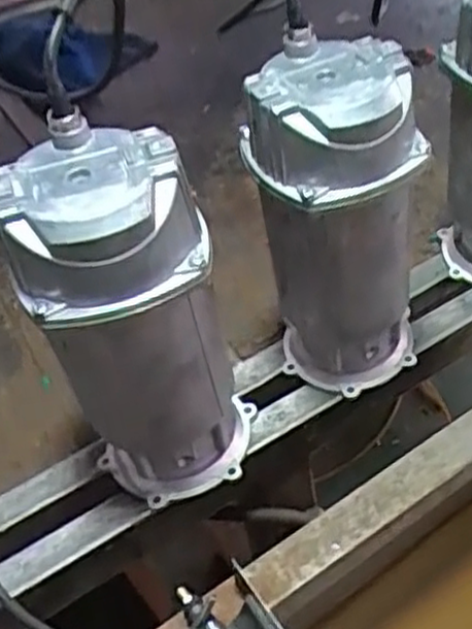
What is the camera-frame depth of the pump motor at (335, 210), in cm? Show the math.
Edges: (310, 24), (387, 381)
Real span across the line of sight: about 30.9 cm
Apparent span = sqrt((387 - 310)^2 + (381 - 24)^2) = 365 px
Focal length: about 760 px
Distance = focal length * real span / apparent span = 760 * 30.9 / 365 = 64.3 cm
